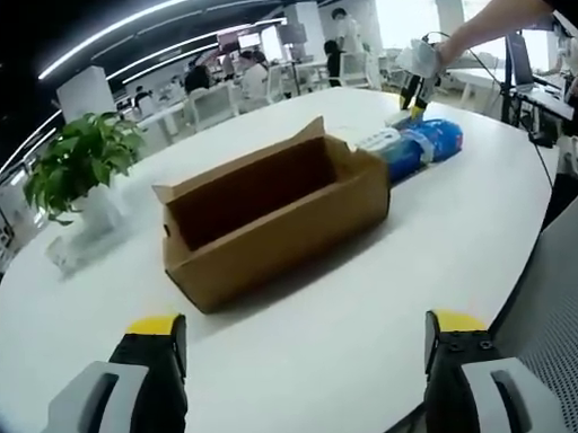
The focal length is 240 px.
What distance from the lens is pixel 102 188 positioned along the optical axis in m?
0.455

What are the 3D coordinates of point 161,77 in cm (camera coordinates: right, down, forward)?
(-328.3, -351.0, 470.9)

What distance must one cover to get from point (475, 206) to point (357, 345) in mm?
284

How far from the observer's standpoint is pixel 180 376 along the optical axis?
0.077m

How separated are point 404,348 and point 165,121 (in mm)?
3854

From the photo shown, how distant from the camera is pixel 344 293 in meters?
0.255

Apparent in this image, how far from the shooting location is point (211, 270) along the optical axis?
0.782 feet

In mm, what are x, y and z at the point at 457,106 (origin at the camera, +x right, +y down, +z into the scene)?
(2564, -1685, 2701)

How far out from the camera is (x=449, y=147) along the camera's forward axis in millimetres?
406

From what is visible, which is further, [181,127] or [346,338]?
[181,127]

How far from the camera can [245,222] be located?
39.3 centimetres

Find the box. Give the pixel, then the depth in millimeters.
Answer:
[269,221], 240 millimeters

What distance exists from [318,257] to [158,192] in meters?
0.263

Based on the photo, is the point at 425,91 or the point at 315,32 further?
the point at 315,32

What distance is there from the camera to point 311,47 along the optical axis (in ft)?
15.889

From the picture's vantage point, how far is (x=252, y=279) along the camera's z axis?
270 mm

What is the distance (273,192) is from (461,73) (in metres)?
2.197

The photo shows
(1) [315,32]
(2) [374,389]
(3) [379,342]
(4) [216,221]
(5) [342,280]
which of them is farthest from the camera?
(1) [315,32]
